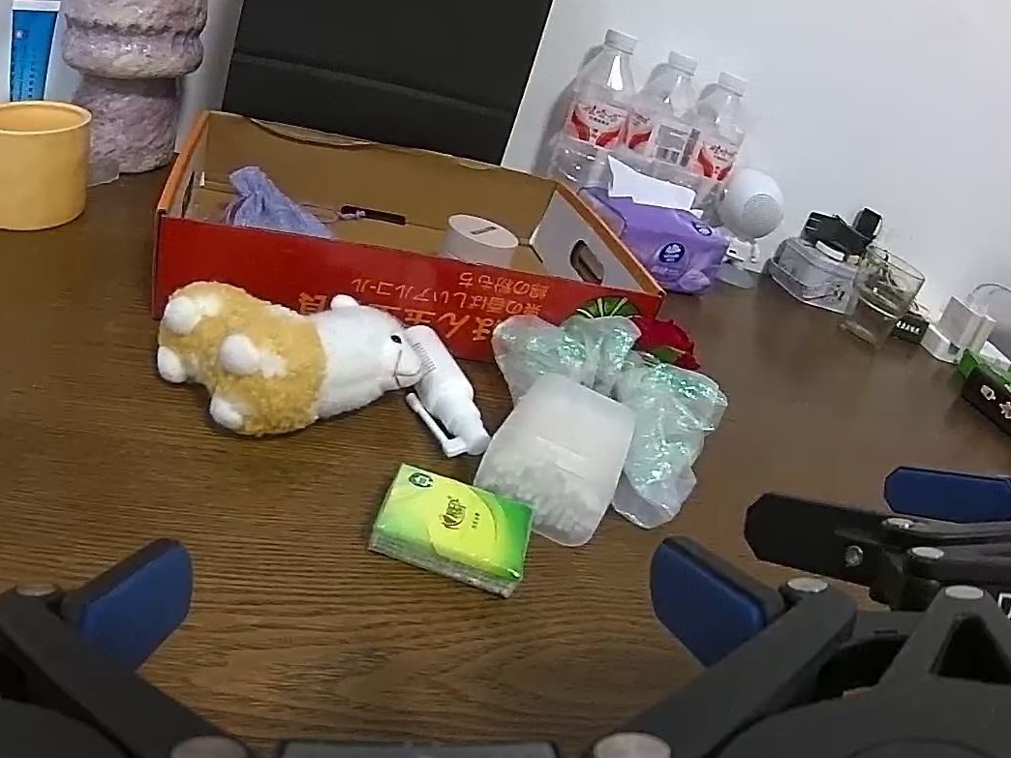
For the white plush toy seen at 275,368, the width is 2.3 inches.
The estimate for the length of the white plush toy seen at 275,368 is 5.5 inches.
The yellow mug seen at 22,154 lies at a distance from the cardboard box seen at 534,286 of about 14.4 inches.
